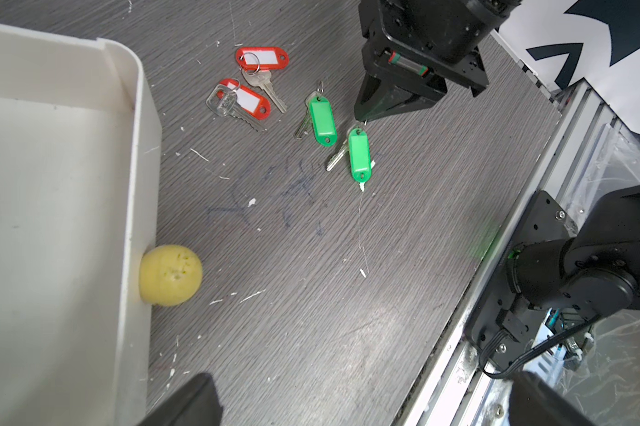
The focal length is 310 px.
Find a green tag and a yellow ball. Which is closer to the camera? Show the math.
Green tag: pixel (357, 138), depth: about 30.6 cm
Yellow ball: pixel (170, 271), depth: about 14.6 cm
Depths: 14.6 < 30.6
Closer to the camera: yellow ball
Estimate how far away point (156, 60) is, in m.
0.265
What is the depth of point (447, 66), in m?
0.207
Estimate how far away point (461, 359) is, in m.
0.305
